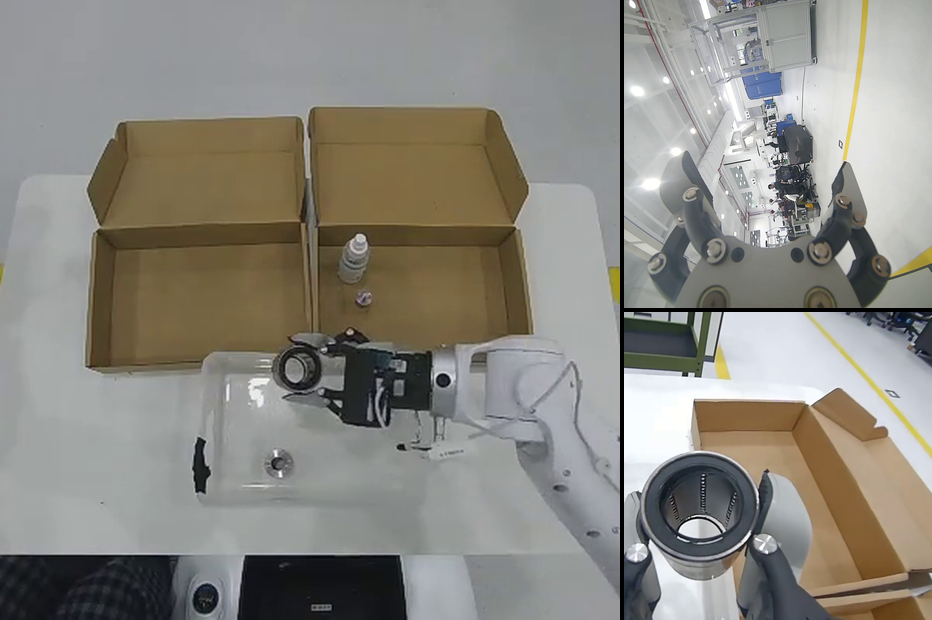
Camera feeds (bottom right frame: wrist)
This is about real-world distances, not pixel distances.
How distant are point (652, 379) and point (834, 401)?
1.254 feet

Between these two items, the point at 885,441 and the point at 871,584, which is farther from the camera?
the point at 885,441

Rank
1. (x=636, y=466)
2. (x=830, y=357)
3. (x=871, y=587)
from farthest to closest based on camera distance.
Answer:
(x=830, y=357) → (x=871, y=587) → (x=636, y=466)

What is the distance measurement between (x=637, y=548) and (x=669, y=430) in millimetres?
380

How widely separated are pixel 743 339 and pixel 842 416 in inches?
85.52

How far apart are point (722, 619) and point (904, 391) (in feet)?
9.639

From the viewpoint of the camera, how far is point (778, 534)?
0.330 ft

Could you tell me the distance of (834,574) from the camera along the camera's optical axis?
33.7 cm

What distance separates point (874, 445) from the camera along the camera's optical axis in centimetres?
61.2

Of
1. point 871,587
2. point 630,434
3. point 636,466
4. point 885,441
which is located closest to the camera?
point 636,466

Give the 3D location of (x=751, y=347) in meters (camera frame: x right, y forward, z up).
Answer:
(-0.249, 2.285, 1.084)

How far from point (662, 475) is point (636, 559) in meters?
0.041

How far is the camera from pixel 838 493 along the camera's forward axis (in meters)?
0.399

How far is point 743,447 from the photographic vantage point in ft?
1.446

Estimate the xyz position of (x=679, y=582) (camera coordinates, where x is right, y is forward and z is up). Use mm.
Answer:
(-116, 256, -142)

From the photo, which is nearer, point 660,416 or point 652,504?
point 652,504

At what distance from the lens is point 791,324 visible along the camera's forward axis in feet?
10.092

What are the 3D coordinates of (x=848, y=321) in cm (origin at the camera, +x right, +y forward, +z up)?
(97.9, 392.7, 206.6)

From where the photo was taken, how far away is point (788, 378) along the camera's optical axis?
208.5 cm

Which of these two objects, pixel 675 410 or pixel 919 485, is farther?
pixel 919 485

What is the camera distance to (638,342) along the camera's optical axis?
3.055ft

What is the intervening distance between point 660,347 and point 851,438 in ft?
2.891

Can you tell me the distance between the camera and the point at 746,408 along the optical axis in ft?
1.429
